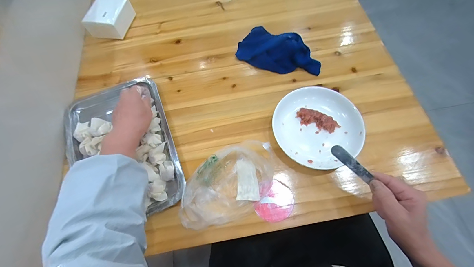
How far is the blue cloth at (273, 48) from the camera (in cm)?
51.1
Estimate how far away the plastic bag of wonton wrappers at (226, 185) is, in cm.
38.6
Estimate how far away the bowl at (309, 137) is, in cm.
43.5
